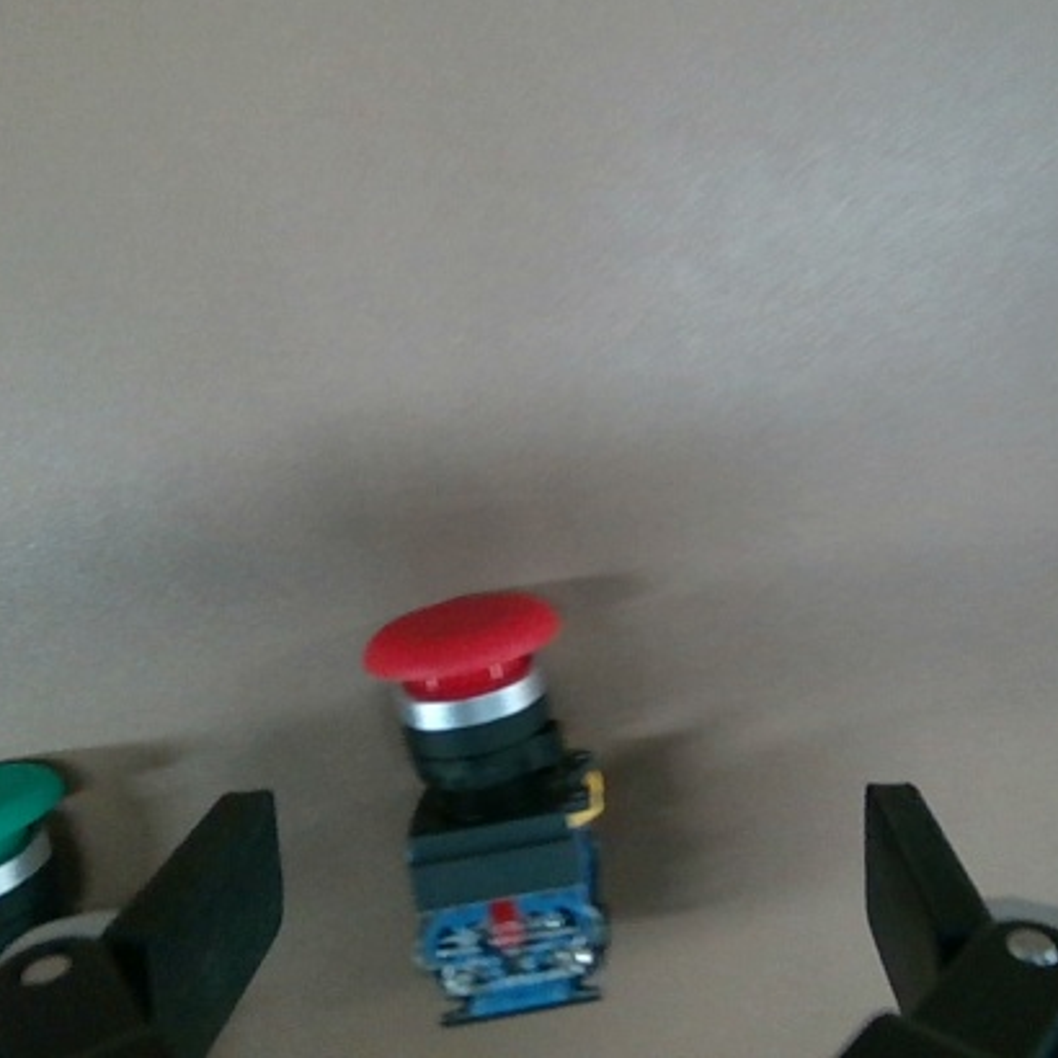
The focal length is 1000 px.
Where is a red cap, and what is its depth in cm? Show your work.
Location: (463, 646)
Edges: (376, 674), (559, 619)
Size in the image = sqrt((559 - 376)**2 + (674 - 619)**2) = 191 px
Actual size ~ 3.7 cm
Distance = focal length * actual size / size in the image = 1000 * 3.7 / 191 = 19.4 cm
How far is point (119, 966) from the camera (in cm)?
11.0
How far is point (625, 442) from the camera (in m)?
0.216
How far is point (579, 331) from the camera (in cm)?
21.4
